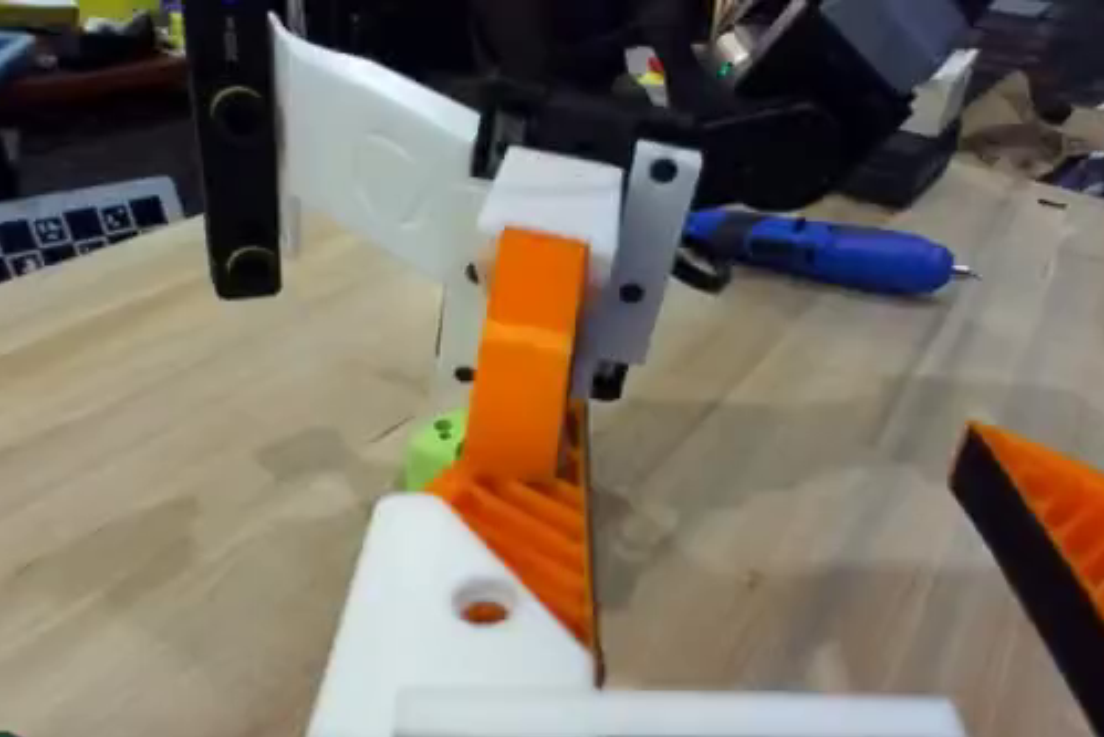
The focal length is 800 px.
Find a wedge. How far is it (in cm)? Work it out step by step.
Position in the image: (529, 366)
Edge pixels: (506, 476), (544, 234)
Apparent size = sqrt((544 - 506)**2 + (476 - 234)**2) = 245 px
Actual size ~ 5.1 cm
Depth = focal length * actual size / apparent size = 800 * 5.1 / 245 = 16.7 cm
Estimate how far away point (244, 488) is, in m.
0.41
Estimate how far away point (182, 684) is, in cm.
31.5
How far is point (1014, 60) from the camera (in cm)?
133.8
